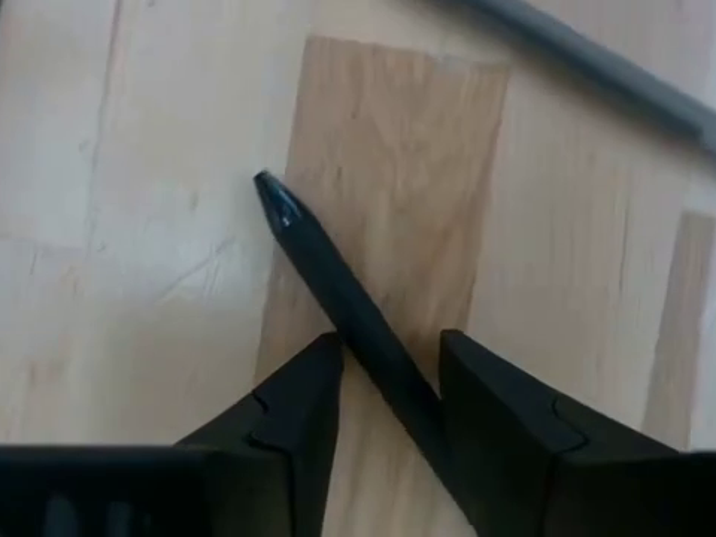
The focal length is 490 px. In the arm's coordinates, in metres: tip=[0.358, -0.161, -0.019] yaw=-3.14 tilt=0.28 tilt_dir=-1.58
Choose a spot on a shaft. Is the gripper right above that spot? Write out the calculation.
Shaft: at (382, 364)
Spot straight below the gripper: (392, 357)
Error right in the image ≈ -0.004 m
Error up in the image ≈ 0.003 m
Image right, in the arm's axes = (cos(yaw), sin(yaw)) = (cos(-3.14), sin(-3.14)) = (-1.000, -0.002)
Image up, in the arm's axes = (-sin(yaw), cos(yaw)) = (0.002, -1.000)
Move = error right · image right + error up · image up = -0.004 · (-1.000, -0.002) + 0.003 · (0.002, -1.000) = (0.004, -0.003) m
New position = tip + move = (0.358, -0.161) + (0.004, -0.003) = (0.362, -0.164) m
Distance to move = √(0.004² + (-0.003)²) = 0.005 m
Lined up (within 0.02 m)? 0.005 < 0.02, so yes
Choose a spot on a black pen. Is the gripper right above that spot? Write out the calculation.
Black pen: at (330, 284)
Spot straight below the gripper: (392, 357)
Error right in the image ≈ -0.014 m
Error up in the image ≈ 0.018 m
Image right, in the arm's axes = (cos(yaw), sin(yaw)) = (cos(-3.14), sin(-3.14)) = (-1.000, -0.002)
Image up, in the arm's axes = (-sin(yaw), cos(yaw)) = (0.002, -1.000)
Move = error right · image right + error up · image up = -0.014 · (-1.000, -0.002) + 0.018 · (0.002, -1.000) = (0.014, -0.018) m
New position = tip + move = (0.358, -0.161) + (0.014, -0.018) = (0.372, -0.179) m
Distance to move = √(0.014² + (-0.018)²) = 0.023 m
Lined up (within 0.02 m)? 0.023 ≥ 0.02, so no
